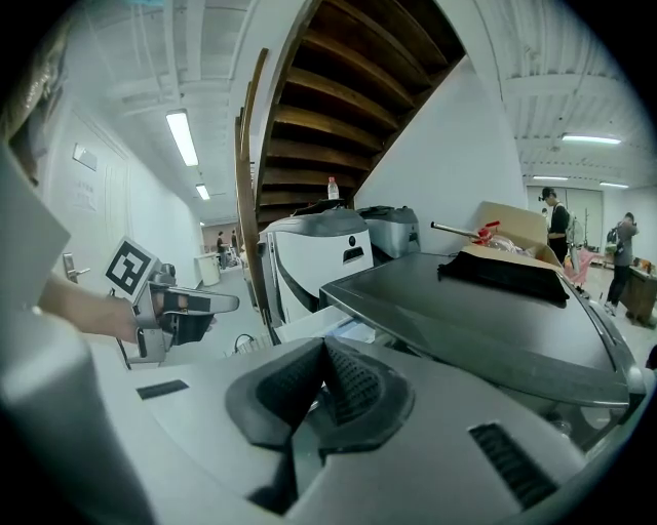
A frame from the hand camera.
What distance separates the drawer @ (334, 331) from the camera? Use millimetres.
306

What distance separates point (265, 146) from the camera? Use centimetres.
91.8

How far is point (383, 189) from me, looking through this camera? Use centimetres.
159.3

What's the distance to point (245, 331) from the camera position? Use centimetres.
154.7

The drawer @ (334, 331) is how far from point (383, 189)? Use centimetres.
170.8

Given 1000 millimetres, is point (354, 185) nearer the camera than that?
No

